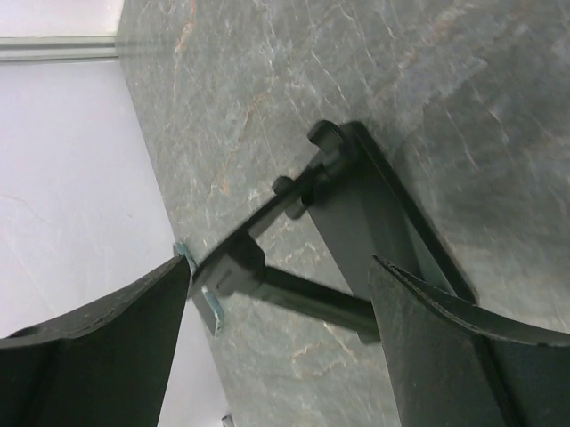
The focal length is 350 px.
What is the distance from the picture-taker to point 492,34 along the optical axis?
0.402ft

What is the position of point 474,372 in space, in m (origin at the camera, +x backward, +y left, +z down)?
(-0.067, -0.037, 0.031)

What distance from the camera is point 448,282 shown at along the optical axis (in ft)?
0.522

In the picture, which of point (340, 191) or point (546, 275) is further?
point (340, 191)

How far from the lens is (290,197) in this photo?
18.2 centimetres

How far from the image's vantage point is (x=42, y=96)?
55.4 centimetres

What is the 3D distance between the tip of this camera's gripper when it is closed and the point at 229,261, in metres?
0.023

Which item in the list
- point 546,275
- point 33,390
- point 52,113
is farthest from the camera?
point 52,113

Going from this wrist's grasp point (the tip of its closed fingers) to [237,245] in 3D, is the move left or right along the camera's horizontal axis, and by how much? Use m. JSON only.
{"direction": "left", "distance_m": 0.019}

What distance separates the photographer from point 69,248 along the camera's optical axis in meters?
0.566

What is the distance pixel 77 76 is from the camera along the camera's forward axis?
58.2cm

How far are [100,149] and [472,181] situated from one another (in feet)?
1.995

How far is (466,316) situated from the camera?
0.082 m

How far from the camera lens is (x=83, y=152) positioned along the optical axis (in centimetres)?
58.2

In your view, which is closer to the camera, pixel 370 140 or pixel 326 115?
pixel 370 140

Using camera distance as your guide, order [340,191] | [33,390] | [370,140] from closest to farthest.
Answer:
[33,390] < [370,140] < [340,191]

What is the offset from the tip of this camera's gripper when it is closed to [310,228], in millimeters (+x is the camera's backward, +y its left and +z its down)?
(-100, -21, -11)

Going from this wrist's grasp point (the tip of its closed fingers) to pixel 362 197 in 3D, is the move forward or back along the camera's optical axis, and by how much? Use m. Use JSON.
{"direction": "forward", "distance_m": 0.039}

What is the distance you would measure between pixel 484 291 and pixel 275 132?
0.541 feet

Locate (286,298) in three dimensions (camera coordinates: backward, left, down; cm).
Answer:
(-16.1, -0.1, 3.9)

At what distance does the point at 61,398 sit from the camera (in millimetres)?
63

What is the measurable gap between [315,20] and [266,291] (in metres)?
0.146

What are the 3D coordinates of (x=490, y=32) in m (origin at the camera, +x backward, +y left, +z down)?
(-0.123, -0.074, -0.065)

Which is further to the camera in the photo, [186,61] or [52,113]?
[52,113]

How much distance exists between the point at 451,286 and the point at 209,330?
18.61 inches

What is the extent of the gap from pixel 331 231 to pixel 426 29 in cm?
12.1

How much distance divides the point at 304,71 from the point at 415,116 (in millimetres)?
81
